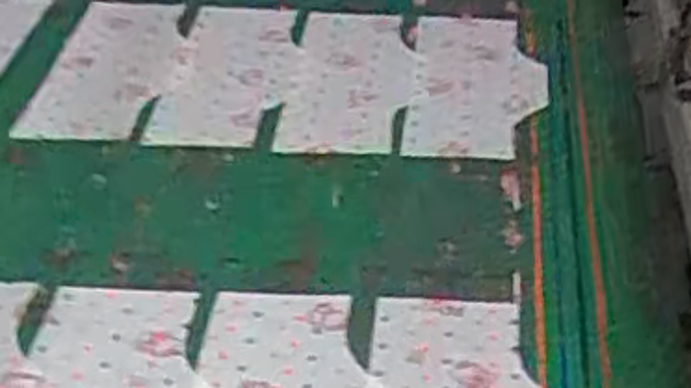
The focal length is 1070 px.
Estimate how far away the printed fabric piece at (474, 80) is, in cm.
106.5
